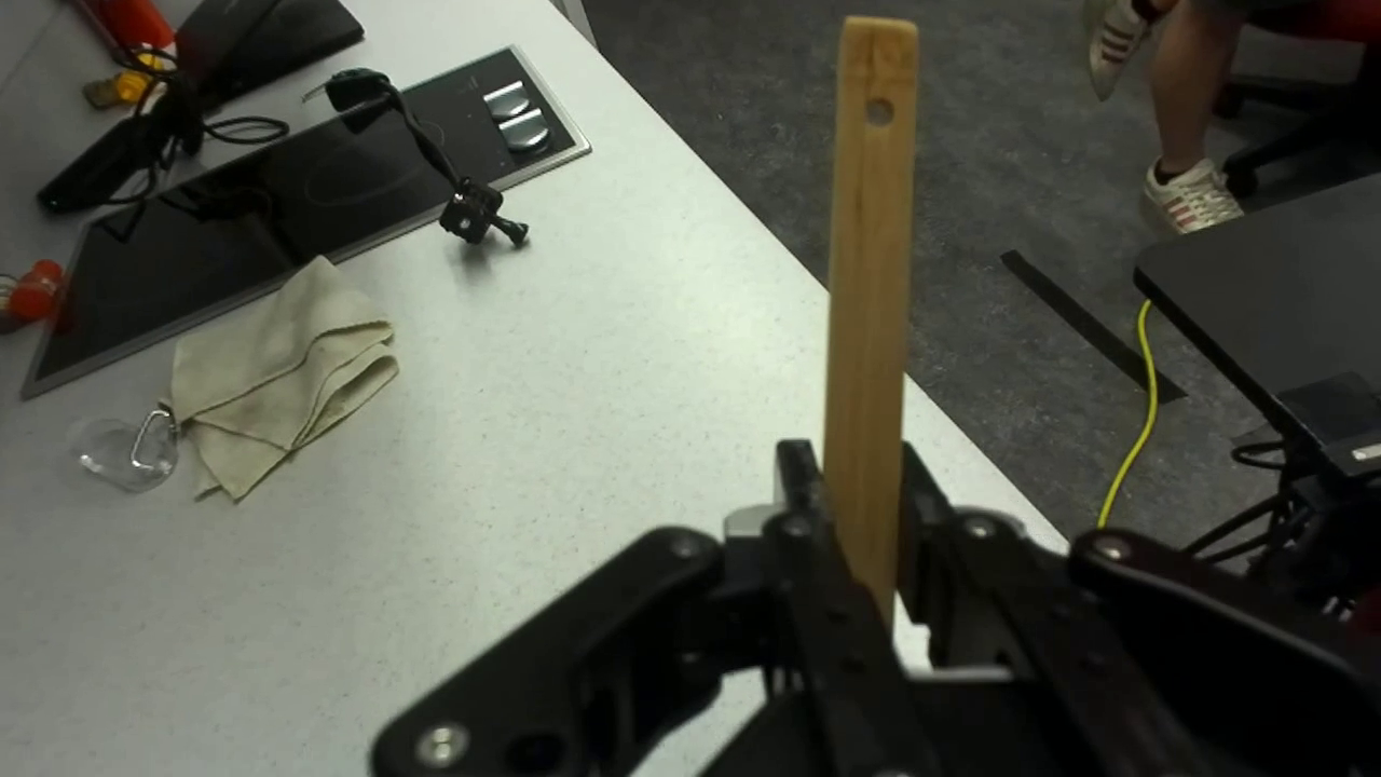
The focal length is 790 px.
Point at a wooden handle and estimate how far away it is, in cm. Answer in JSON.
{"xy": [875, 114], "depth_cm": 14.1}
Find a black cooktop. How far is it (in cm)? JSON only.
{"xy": [328, 192], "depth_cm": 75.2}
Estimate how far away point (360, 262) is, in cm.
65.0
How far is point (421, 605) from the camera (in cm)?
40.4
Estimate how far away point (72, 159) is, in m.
1.000
